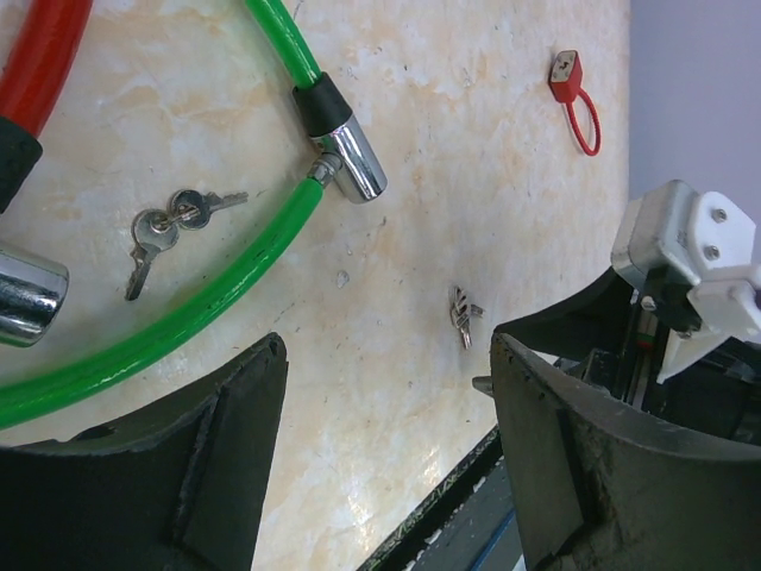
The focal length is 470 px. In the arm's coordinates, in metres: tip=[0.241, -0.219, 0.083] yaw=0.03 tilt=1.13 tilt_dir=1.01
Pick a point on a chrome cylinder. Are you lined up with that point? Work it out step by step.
Chrome cylinder: pixel (32, 282)
Spot straight below the gripper: (259, 329)
Gap right in the picture ≈ -0.084 m
Gap up in the picture ≈ 0.022 m
Picture right, in the arm's axes = (cos(yaw), sin(yaw)) = (cos(0.03), sin(0.03)) = (1.000, 0.030)
Picture up, in the arm's axes = (-sin(yaw), cos(yaw)) = (-0.030, 1.000)
Move = gap right × picture right + gap up × picture up = -0.084 × (1.000, 0.030) + 0.022 × (-0.030, 1.000) = (-0.085, 0.019) m
Goal = tip + move = (0.241, -0.219) + (-0.085, 0.019) = (0.156, -0.200) m
Distance to move = √((-0.085)² + 0.019²) = 0.087 m
Lined up (within 0.02 m)? 0.087 ≥ 0.02, so no
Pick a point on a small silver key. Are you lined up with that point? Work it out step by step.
Small silver key: pixel (155, 237)
Spot straight below the gripper: (259, 329)
Gap right in the picture ≈ -0.045 m
Gap up in the picture ≈ 0.036 m
Picture right, in the arm's axes = (cos(yaw), sin(yaw)) = (cos(0.03), sin(0.03)) = (1.000, 0.030)
Picture up, in the arm's axes = (-sin(yaw), cos(yaw)) = (-0.030, 1.000)
Move = gap right × picture right + gap up × picture up = -0.045 × (1.000, 0.030) + 0.036 × (-0.030, 1.000) = (-0.046, 0.035) m
Goal = tip + move = (0.241, -0.219) + (-0.046, 0.035) = (0.195, -0.184) m
Distance to move = √((-0.046)² + 0.035²) = 0.058 m
Lined up (within 0.02 m)? 0.058 ≥ 0.02, so no
